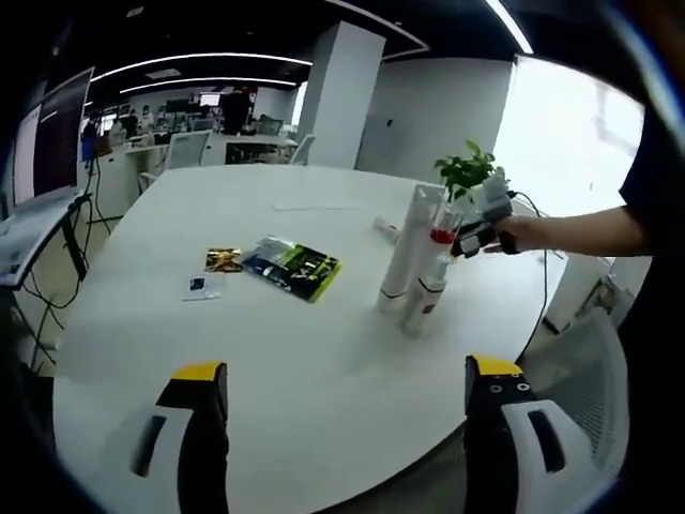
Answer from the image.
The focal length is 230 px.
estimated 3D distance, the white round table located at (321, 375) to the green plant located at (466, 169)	104cm
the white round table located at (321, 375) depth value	22cm
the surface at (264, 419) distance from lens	16cm
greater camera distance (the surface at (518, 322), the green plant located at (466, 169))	the green plant located at (466, 169)
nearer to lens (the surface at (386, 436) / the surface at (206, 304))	the surface at (386, 436)
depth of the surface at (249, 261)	35cm
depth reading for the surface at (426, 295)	26cm
